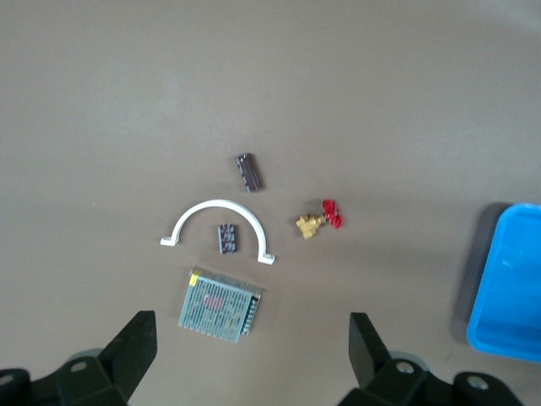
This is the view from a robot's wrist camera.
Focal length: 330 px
Is the white curved clamp located at <265, 258> on the gripper's line, within 30 mm?
A: No B: Yes
A
